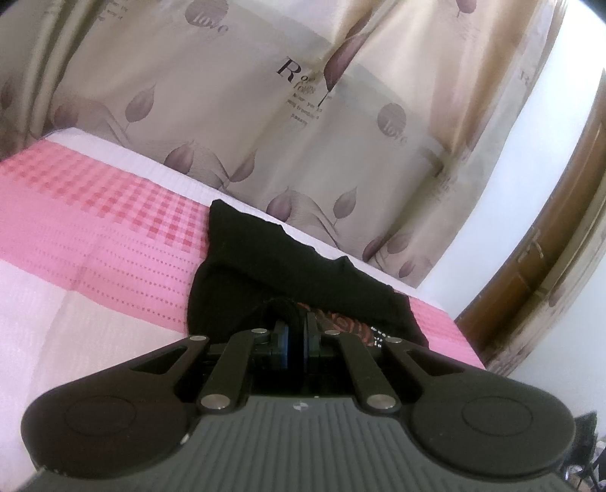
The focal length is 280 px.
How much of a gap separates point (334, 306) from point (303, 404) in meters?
0.384

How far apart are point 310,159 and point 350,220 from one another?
18.8 cm

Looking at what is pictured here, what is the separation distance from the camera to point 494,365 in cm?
114.8

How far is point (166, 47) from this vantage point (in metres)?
0.379

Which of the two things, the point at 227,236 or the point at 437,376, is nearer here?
the point at 437,376

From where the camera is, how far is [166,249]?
0.328m

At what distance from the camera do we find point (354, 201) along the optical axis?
0.657 m

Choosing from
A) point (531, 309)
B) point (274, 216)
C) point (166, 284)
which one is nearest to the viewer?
point (166, 284)

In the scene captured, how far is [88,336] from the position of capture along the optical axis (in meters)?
0.177

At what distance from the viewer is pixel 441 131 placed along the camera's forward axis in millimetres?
583

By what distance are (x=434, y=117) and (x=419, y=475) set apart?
70.6 cm

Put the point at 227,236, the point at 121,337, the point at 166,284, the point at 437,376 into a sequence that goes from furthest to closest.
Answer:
the point at 227,236, the point at 166,284, the point at 121,337, the point at 437,376

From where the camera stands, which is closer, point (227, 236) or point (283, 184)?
point (227, 236)

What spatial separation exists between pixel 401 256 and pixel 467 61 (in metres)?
0.569

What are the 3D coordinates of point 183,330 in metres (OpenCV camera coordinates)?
(-0.114, 0.077, 0.252)

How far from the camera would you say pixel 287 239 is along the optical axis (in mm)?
488

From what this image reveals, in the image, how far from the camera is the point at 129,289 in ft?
0.803

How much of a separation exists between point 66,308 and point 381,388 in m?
0.252

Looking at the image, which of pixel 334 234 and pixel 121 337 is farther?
pixel 334 234

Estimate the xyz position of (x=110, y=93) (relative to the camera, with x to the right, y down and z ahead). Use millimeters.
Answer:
(-374, -313, 393)

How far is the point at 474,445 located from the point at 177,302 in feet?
0.949

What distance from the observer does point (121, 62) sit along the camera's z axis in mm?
359

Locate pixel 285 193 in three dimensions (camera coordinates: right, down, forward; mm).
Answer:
(-31, -128, 611)
